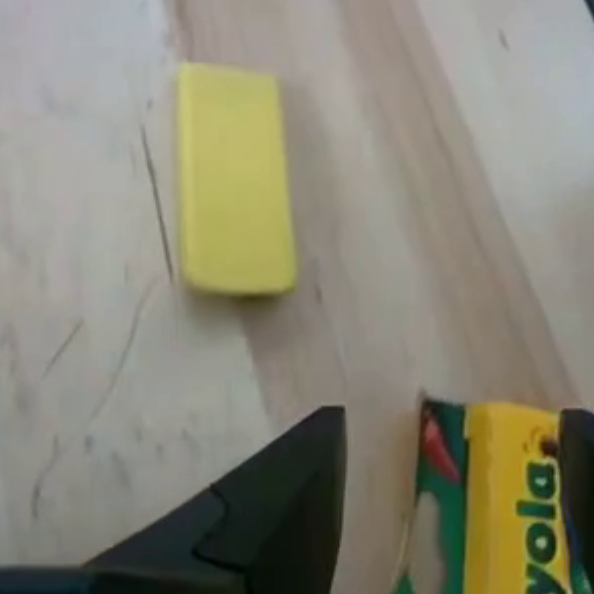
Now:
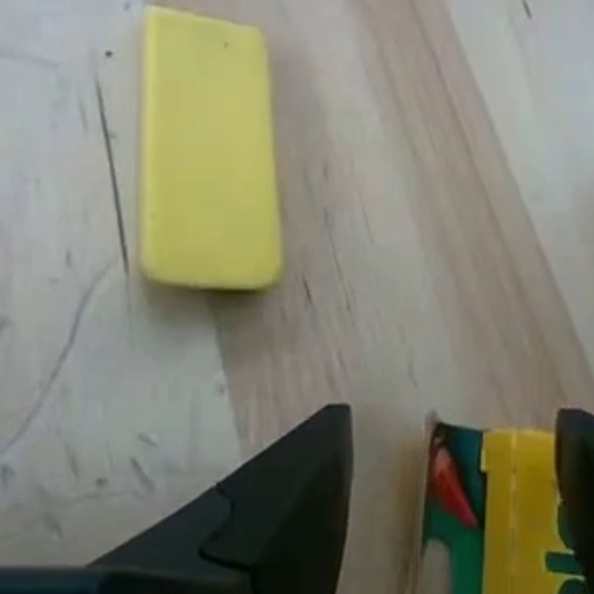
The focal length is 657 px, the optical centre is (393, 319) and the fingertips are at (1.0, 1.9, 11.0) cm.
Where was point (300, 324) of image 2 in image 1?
[312, 319]
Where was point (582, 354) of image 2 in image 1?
[553, 339]
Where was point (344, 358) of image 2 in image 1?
[349, 346]
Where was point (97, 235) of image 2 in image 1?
[148, 253]
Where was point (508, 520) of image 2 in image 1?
[486, 477]
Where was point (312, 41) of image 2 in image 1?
[315, 79]
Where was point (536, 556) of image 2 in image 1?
[509, 505]
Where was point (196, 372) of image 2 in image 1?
[230, 361]
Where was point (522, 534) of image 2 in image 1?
[498, 488]
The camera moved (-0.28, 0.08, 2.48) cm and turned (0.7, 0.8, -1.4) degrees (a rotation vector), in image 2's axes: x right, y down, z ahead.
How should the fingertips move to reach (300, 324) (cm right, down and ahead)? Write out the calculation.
Match in image 1: (312, 319)
Lens distortion: small
Corrected for the turn = (312, 319) rotated by (-0.7, -0.8, 1.4) degrees = (303, 325)
Disparity in x = 303 - 300 = 3 px, too small to triangulate
Depth ~ 11.4 cm
Right of the camera = (x - centre x) * depth / focal length = (300 - 393) * 11.4 / 657 = -1.6 cm
Down from the camera = (y - centre y) * depth / focal length = (324 - 319) * 11.4 / 657 = 0.1 cm
Offset = (right, down, depth) - fingertips = (-1.6, 0.1, 11.4) - (1.0, 1.9, 11.0) = (-2.6, -1.8, 0.4) cm
Is that point where the fingertips would close? maybe
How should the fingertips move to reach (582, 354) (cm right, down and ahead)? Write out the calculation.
Match in image 1: (553, 339)
Lens distortion: small
Corrected for the turn = (553, 339) rotated by (-0.7, -0.8, 1.4) degrees = (543, 351)
Disparity in x = 543 - 582 = -39 px
Pixels from centre = 543 - 393 = 150 px
Depth = (focal length * move right - pixels from centre * move ahead) / disparity = (657 * (-0.28) - 150 * 2.48) / (-39) = (-183.96 - 372) / (-39) = -555.96 / (-39) = 14.3 cm
Right of the camera = (x - centre x) * depth / focal length = (582 - 393) * 14.3 / 657 = 4.1 cm
Down from the camera = (y - centre y) * depth / focal length = (354 - 319) * 14.3 / 657 = 0.8 cm
Offset = (right, down, depth) - fingertips = (4.1, 0.8, 14.3) - (1.0, 1.9, 11.0) = (3.1, -1.1, 3.3) cm
Is that point where the fingertips would close? no
